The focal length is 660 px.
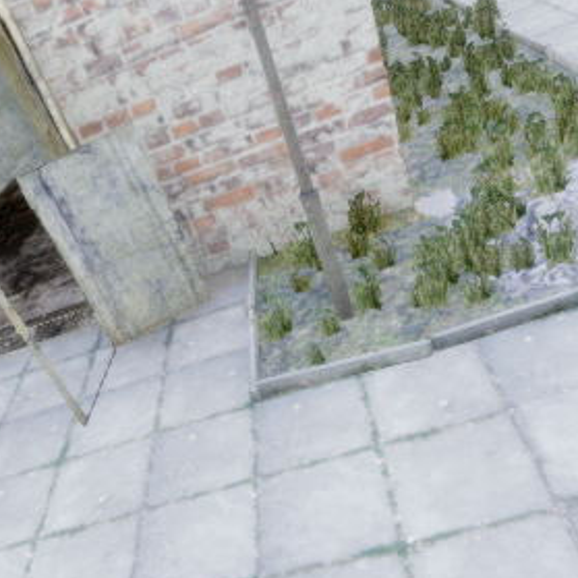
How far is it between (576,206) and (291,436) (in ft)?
11.7

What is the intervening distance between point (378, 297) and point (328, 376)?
1076 mm

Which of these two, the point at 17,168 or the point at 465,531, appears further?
the point at 17,168

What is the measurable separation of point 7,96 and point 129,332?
259 centimetres

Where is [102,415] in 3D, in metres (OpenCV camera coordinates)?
(-1.93, 1.32, 6.64)

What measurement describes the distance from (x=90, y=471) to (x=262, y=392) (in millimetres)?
1760

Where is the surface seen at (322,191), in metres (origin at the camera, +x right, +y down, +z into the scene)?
(0.37, -1.07, 8.31)

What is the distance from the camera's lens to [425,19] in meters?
14.5

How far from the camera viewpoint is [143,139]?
25.9ft

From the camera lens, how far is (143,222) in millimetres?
7138

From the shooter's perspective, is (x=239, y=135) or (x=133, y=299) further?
(x=239, y=135)

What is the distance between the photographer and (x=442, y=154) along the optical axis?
9222mm

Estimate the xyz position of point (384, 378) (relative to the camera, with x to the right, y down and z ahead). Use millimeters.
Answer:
(814, 802, 5715)

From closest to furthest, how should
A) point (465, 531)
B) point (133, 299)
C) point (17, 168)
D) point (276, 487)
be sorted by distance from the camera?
point (465, 531) < point (276, 487) < point (17, 168) < point (133, 299)

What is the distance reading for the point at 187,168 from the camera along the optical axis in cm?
809

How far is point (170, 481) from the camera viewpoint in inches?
212

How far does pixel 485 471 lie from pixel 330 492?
1.11m

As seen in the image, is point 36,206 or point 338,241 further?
point 338,241

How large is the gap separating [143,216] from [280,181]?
1851 millimetres

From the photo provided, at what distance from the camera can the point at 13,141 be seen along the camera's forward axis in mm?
6761

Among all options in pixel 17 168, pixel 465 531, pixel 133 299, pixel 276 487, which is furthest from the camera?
pixel 133 299

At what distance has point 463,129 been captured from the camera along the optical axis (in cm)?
910

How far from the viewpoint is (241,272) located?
27.7ft
